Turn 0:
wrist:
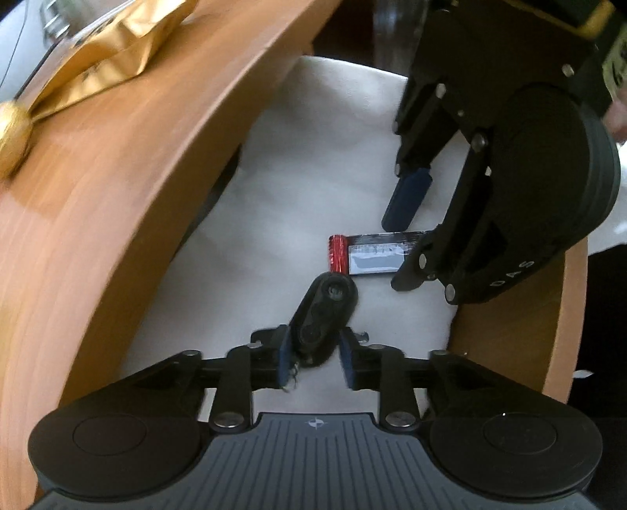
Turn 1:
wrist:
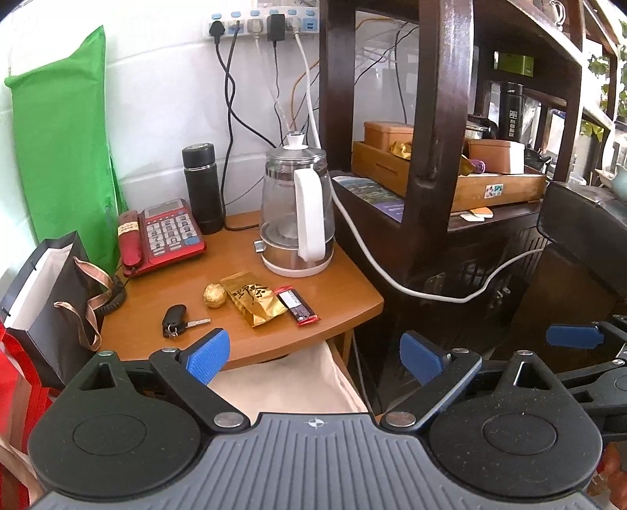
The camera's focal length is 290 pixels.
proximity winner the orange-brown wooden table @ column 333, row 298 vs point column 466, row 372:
point column 466, row 372
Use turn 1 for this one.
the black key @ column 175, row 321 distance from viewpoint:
38.7 centimeters
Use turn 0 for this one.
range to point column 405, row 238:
17.7 centimeters
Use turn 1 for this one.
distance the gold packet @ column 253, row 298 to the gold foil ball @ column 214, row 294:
6.1 centimeters
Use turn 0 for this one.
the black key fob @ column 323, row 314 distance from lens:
15.2 centimeters
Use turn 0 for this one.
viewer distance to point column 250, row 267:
20.3 centimeters
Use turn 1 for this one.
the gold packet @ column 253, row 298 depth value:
44.1 centimeters
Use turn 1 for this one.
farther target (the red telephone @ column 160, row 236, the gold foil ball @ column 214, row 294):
the red telephone
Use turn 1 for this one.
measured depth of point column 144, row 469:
3.8 centimeters
